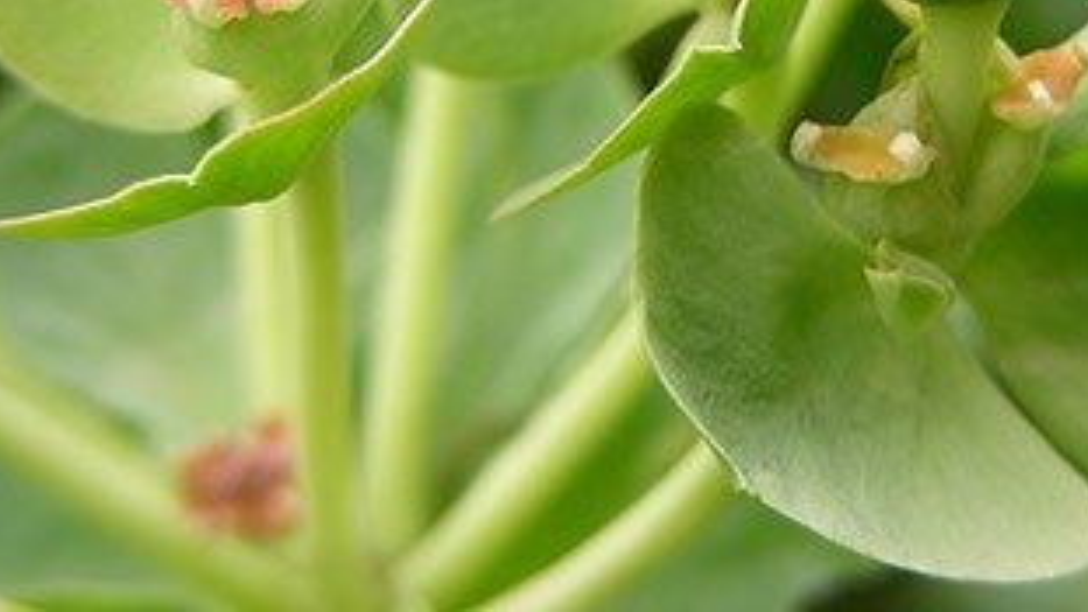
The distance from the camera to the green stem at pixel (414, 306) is 10.4 cm.
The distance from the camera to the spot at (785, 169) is 8.8 cm.
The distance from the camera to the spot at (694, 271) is 8.7 cm.
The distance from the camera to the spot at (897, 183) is 8.8 cm.
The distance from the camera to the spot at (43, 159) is 11.1 cm.
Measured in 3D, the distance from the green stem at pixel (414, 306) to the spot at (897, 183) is 2.0 cm.
